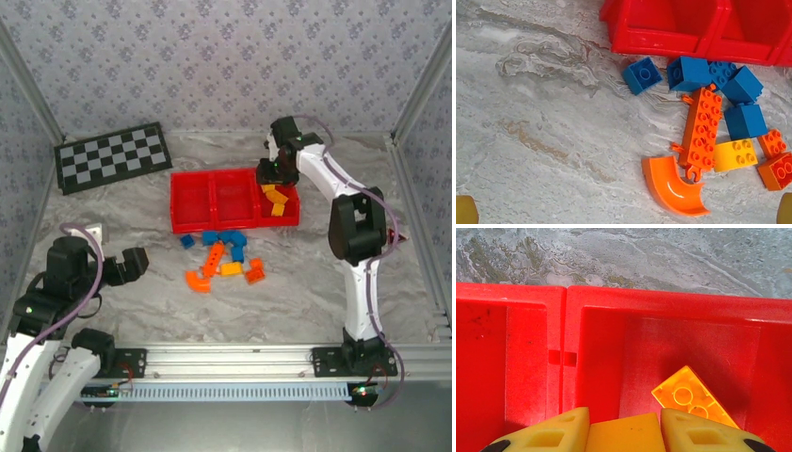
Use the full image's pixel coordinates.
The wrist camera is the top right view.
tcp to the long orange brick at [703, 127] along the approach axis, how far 22.7 cm.
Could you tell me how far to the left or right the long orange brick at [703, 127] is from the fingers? Right: 8.9 cm.
